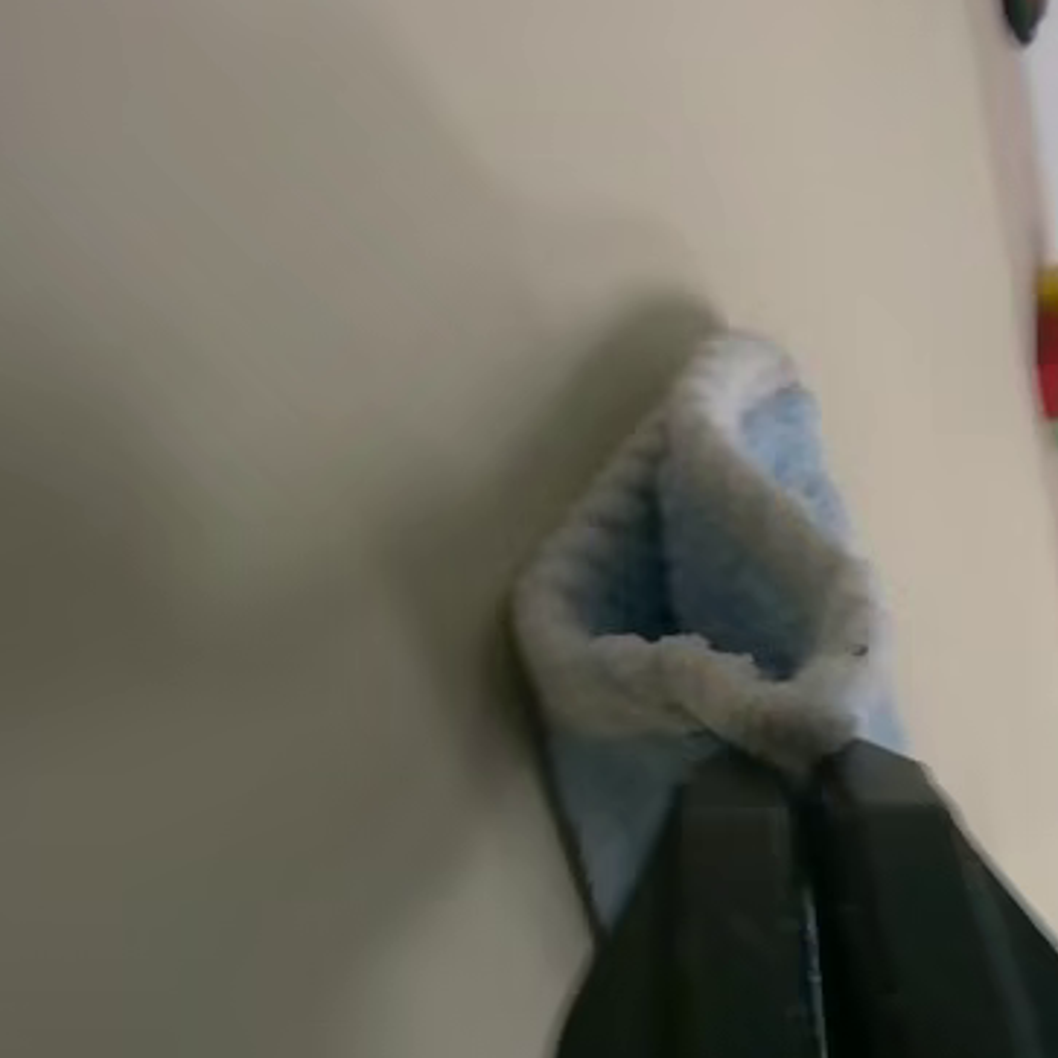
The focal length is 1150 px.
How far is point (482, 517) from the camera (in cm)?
9.9
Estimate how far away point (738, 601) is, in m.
0.106
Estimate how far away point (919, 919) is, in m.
0.067
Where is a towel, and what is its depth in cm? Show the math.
Pixel: (698, 616)
Edge pixels: (528, 671), (868, 566)
Apparent size = sqrt((868 - 528)**2 + (671 - 566)**2) = 356 px
Real size ~ 3.1 cm
Distance from the camera = focal length * real size / apparent size = 1150 * 3.1 / 356 = 10.0 cm
